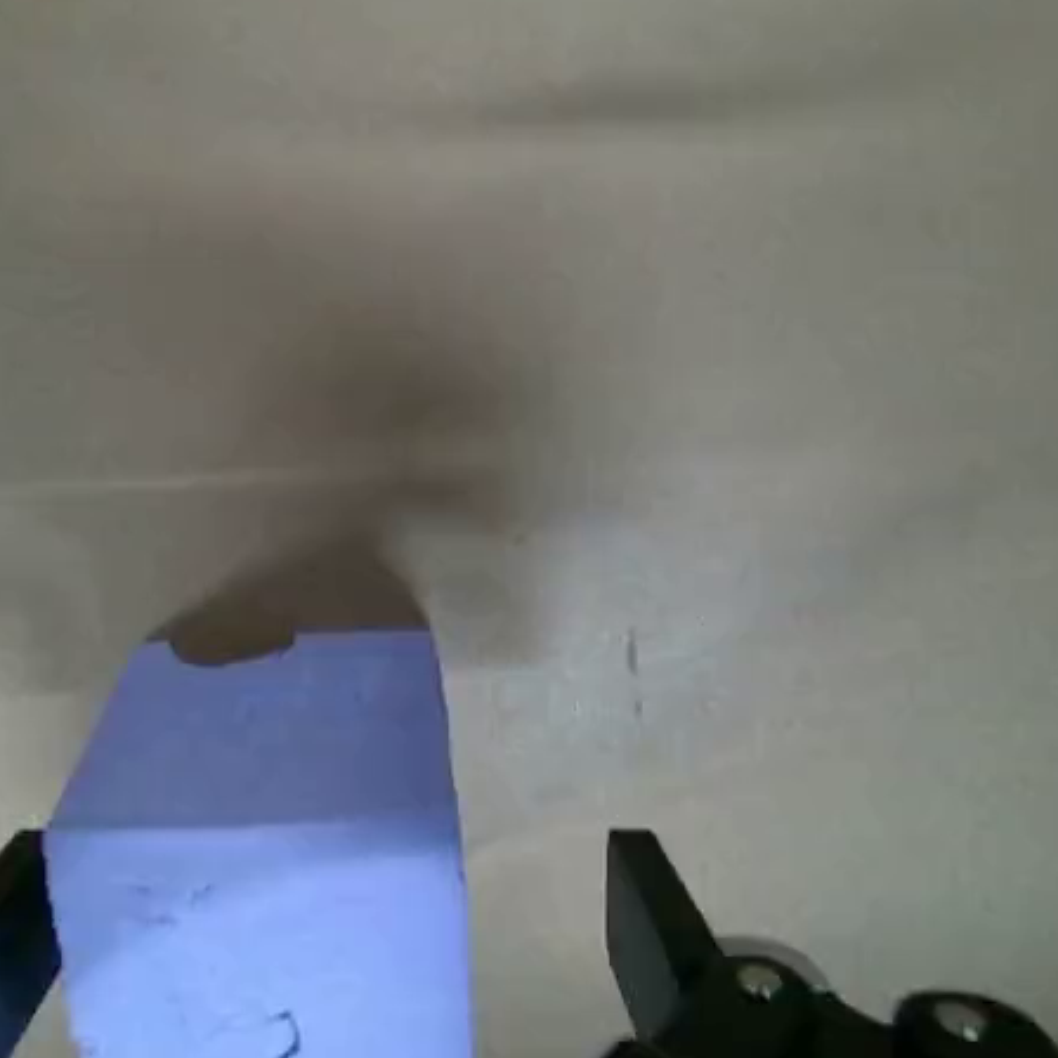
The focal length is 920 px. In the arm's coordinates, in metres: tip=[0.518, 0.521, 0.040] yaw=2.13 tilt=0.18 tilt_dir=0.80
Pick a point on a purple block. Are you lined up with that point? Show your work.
Purple block: at (263, 867)
Where the gripper would land: (345, 836)
Offset right in the image ≈ -0.010 m
Offset up in the image ≈ 0.017 m (measured parallel to the ground, though from here the point appears below the landing spot)
Image right, in the arm's axes = (cos(yaw), sin(yaw)) = (cos(2.13), sin(2.13)) = (-0.531, 0.848)
Image up, in the arm's axes = (-sin(yaw), cos(yaw)) = (-0.848, -0.531)
Move = offset right × image right + offset up × image up = -0.010 × (-0.531, 0.848) + 0.017 × (-0.848, -0.531) = (-0.009, -0.018) m
New position = tip + move = (0.518, 0.521) + (-0.009, -0.018) = (0.509, 0.503) m
Length of the move = √((-0.009)² + (-0.018)²) = 0.02012 m
Lined up (within 0.02 m)? 0.02012 ≥ 0.02, so no
